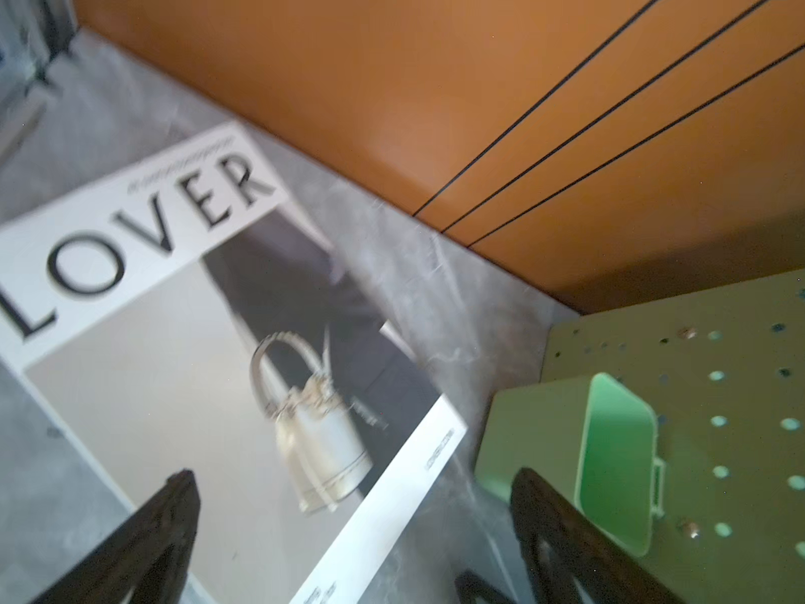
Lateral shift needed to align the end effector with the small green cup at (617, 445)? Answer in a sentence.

The side-to-side move that centers the gripper on the small green cup at (617, 445) is 19.2 cm to the right.

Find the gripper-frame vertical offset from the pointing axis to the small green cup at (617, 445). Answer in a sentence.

The up/down offset of the small green cup at (617, 445) from the tool axis, in the gripper's frame, is 11.3 cm down.

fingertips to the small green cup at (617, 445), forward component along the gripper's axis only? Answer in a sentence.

The fingertips would draw even with the small green cup at (617, 445) after a forward move of 11.1 cm.

